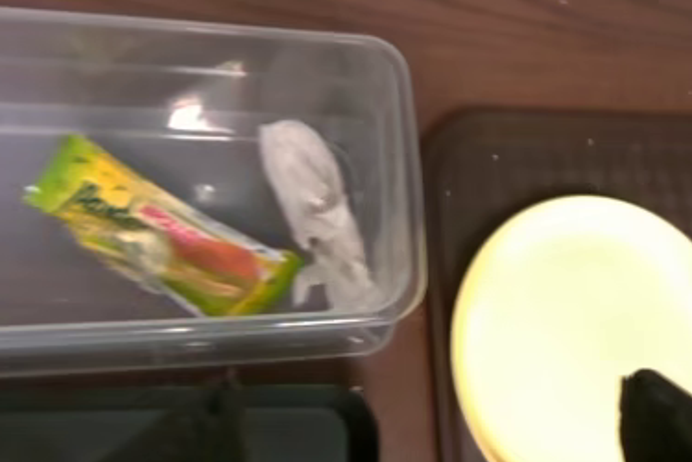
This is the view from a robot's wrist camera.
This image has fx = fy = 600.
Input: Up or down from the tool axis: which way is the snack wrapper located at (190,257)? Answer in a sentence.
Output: For pointing at the snack wrapper located at (190,257), the required vertical shift in the end effector's frame is down.
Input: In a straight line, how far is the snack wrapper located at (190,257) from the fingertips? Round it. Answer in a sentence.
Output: From the fingertips, the distance to the snack wrapper located at (190,257) comes to 9 inches.
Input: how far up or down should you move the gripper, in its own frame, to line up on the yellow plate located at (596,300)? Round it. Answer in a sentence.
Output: The up/down offset of the yellow plate located at (596,300) from the tool axis, in the gripper's frame, is 6 inches down.
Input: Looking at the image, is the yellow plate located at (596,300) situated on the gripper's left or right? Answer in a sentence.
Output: Horizontally, the yellow plate located at (596,300) is offset from the gripper to the right.
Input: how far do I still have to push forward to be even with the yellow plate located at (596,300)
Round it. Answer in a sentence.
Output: Only counting the approach direction, the yellow plate located at (596,300) is forward of the fingertip plane by 9 inches.
